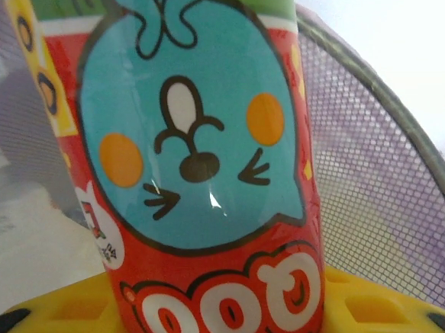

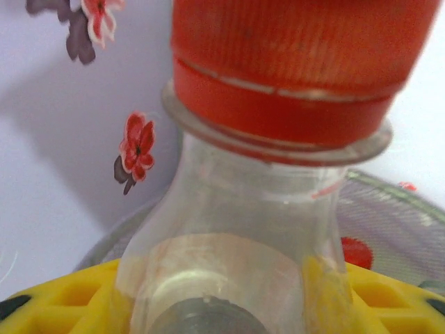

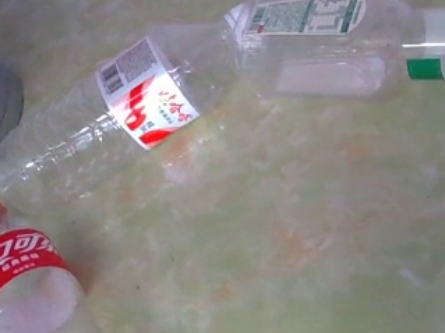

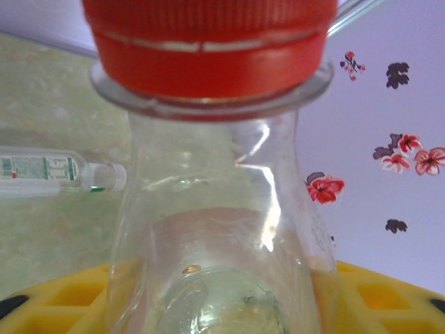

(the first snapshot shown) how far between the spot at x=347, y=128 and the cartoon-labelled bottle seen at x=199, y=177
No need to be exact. 134 mm
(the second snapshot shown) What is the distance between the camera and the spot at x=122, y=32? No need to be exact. 251 mm
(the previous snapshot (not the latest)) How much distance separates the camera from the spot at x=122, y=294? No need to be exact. 363 mm
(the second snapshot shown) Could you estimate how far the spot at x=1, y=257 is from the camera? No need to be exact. 224 mm
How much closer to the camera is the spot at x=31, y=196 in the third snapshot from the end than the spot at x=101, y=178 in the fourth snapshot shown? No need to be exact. 137 mm
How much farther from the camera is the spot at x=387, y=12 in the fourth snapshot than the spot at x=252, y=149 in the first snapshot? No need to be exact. 540 mm
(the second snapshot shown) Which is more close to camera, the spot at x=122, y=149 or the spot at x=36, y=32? the spot at x=36, y=32
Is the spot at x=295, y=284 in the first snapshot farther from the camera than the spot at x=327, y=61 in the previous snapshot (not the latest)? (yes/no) no
